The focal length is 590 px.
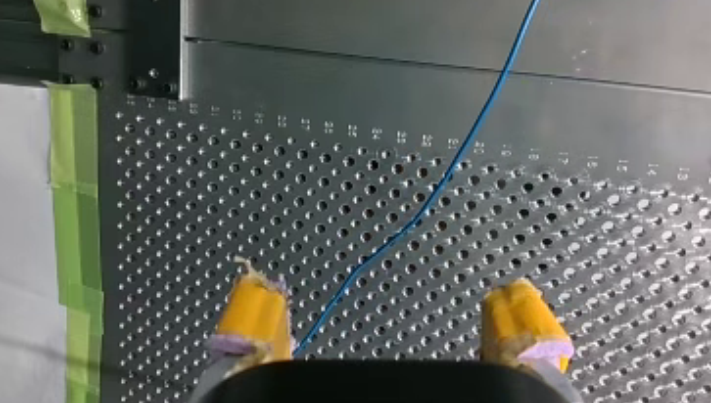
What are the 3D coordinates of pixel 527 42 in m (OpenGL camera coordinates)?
(0.120, 0.111, -0.410)

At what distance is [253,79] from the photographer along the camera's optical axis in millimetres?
478

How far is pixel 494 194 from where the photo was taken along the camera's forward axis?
0.440m

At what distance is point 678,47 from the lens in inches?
15.07

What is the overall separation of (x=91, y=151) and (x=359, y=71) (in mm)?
261

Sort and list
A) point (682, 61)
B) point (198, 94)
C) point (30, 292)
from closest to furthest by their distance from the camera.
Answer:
point (682, 61)
point (198, 94)
point (30, 292)

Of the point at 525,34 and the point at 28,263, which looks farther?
the point at 28,263

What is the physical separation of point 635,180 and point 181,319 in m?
0.407

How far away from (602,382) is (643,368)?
3.2 centimetres

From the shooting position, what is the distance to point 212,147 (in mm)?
503

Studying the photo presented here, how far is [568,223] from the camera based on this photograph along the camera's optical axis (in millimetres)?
428

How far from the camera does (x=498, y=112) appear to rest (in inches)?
16.79

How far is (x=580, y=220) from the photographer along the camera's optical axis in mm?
428

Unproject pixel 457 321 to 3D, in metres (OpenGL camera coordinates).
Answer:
(0.083, -0.098, -0.476)

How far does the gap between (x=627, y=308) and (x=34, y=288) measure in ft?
1.795

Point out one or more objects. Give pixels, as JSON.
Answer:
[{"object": "cable", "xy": [451, 169]}]

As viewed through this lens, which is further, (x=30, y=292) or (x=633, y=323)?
(x=30, y=292)

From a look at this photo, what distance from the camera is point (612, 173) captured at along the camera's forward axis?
41.2cm
